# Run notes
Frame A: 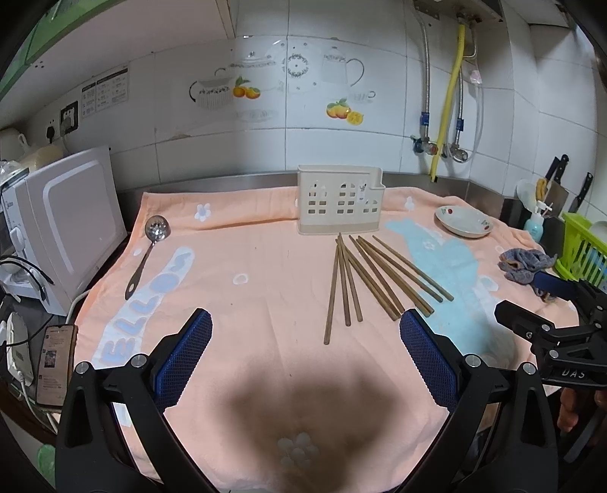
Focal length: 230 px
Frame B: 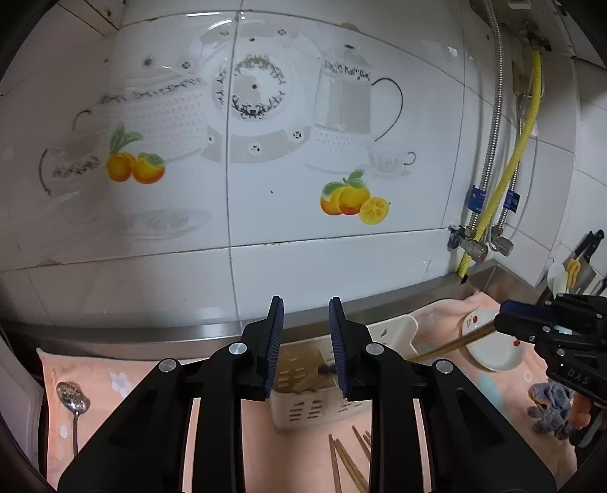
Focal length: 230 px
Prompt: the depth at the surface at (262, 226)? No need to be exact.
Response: Around 10 in.

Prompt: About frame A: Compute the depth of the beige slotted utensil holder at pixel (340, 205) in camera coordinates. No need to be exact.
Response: That's 19 in.

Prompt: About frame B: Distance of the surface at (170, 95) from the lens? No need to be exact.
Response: Roughly 6 in.

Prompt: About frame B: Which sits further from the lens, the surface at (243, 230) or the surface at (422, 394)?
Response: The surface at (243, 230) is farther.

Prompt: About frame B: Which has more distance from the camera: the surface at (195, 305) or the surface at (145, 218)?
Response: The surface at (195, 305) is the more distant one.

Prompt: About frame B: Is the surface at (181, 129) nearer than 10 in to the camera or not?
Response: yes

